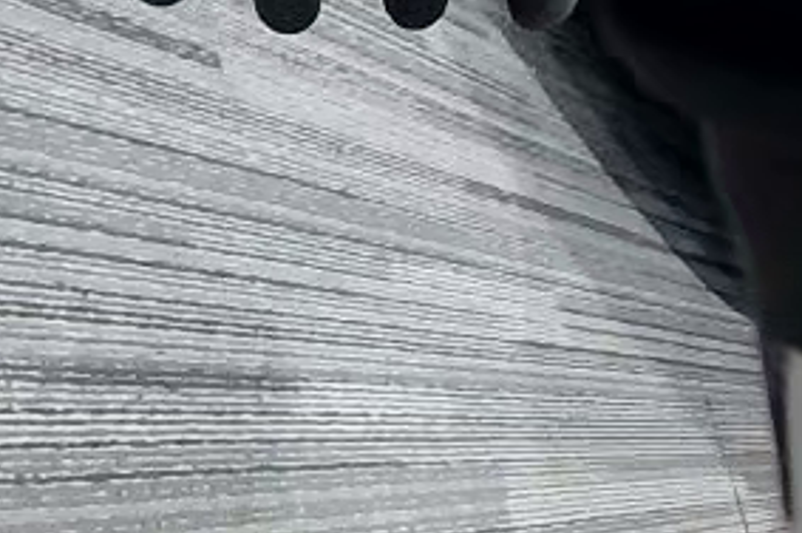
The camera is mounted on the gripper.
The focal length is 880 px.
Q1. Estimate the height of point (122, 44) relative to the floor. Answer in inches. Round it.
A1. 0 in

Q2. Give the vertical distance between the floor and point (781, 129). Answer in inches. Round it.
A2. 11 in

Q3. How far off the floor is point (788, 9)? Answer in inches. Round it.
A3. 11 in

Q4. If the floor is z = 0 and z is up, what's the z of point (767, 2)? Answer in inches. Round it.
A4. 11 in

